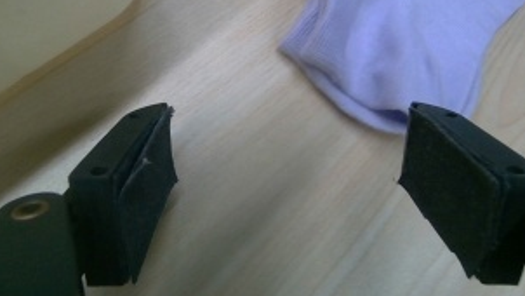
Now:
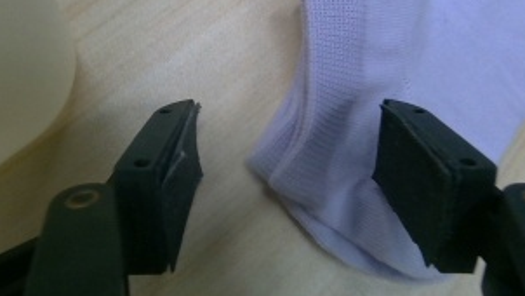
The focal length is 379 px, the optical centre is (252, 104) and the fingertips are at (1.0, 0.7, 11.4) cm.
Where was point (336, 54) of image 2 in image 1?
out of view
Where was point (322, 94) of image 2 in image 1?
out of view
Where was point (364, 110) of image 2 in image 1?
[371, 7]
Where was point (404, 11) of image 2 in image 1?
out of view
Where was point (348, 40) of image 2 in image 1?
out of view
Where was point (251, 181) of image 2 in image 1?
[283, 65]
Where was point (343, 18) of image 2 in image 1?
out of view
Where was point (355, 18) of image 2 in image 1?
out of view
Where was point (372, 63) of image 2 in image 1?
out of view
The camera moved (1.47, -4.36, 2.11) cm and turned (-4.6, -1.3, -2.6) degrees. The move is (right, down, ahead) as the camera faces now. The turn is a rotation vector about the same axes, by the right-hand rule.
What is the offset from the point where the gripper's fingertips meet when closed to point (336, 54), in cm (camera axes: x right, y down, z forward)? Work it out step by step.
Same point in image 1: out of view, so can't triangulate
Estimated depth ≈ 10.9 cm
Right of the camera = (x - centre x) · depth / focal length = (336 - 252) · 10.9 / 379 = 2.4 cm
Down from the camera = (y - centre y) · depth / focal length = (54 - 104) · 10.9 / 379 = -1.4 cm
From the fingertips = (right, down, depth) - fingertips = (2.4, -1.4, 10.9) - (1.0, 0.7, 11.4) = (1.4, -2.1, -0.5) cm
Would the fingertips close on that exact spot? no
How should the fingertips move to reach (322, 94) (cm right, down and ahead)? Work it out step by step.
Same point in image 1: out of view, so can't triangulate
Estimated depth ≈ 9.9 cm
Right of the camera = (x - centre x) · depth / focal length = (322 - 252) · 9.9 / 379 = 1.8 cm
Down from the camera = (y - centre y) · depth / focal length = (94 - 104) · 9.9 / 379 = -0.3 cm
From the fingertips = (right, down, depth) - fingertips = (1.8, -0.3, 9.9) - (1.0, 0.7, 11.4) = (0.8, -1.0, -1.5) cm
Would the fingertips close on that exact spot? maybe
